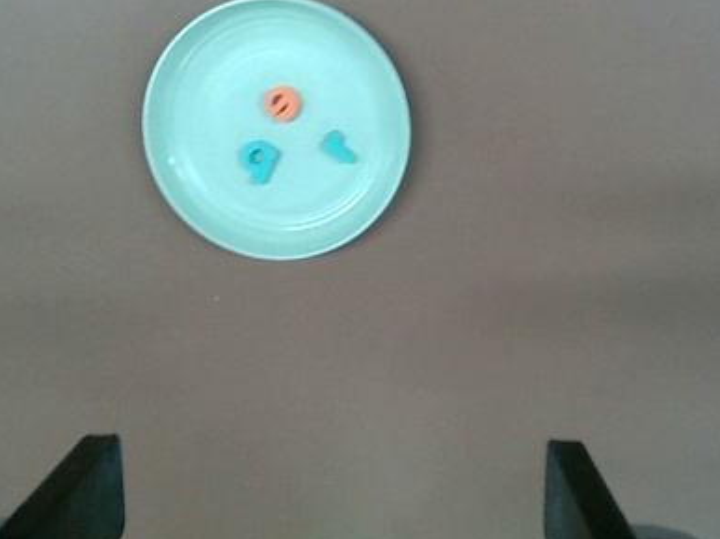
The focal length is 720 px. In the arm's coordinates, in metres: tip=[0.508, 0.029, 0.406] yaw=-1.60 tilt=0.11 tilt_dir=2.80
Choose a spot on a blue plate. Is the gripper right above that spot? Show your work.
Blue plate: at (268, 186)
Where the gripper would land: (385, 160)
Offset right in the picture ≈ -0.091 m
Offset up in the picture ≈ -0.022 m
Picture right, in the arm's axes = (cos(yaw), sin(yaw)) = (cos(-1.60), sin(-1.60)) = (-0.029, -1.000)
Picture up, in the arm's axes = (-sin(yaw), cos(yaw)) = (1.000, -0.029)
Move = offset right * picture right + offset up * picture up = -0.091 * (-0.029, -1.000) + (-0.022) * (1.000, -0.029) = (-0.019, 0.092) m
New position = tip + move = (0.508, 0.029) + (-0.019, 0.092) = (0.489, 0.121) m
Length of the move = sqrt((-0.019)^2 + 0.092^2) = 0.094 m
Lined up (within 0.02 m)? 0.094 >= 0.02, so no
